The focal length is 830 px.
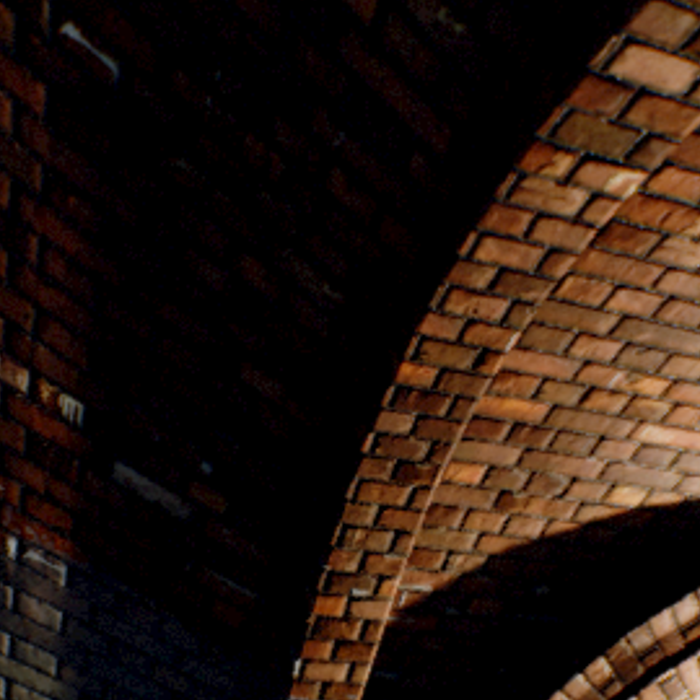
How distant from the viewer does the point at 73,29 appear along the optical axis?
1.99m

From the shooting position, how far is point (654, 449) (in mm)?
2734

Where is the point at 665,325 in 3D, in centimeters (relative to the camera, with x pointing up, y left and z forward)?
(4, -86, 235)

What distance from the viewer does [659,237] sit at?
2.09 m

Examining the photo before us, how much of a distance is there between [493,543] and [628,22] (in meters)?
1.81

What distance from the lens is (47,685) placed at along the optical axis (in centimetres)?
267

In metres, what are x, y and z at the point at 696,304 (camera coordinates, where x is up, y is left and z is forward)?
(0.09, -0.92, 2.29)

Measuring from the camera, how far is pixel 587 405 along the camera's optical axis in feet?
8.41

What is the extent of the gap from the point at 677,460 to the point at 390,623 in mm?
1144

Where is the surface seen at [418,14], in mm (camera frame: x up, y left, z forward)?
(617, -134, 1807)

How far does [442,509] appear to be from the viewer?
2.73m

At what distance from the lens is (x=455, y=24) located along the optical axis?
5.90 ft

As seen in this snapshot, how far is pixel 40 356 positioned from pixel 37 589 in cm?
79

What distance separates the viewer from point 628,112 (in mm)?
1657

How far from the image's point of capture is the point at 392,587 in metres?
2.58

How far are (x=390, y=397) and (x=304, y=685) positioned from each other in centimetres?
110
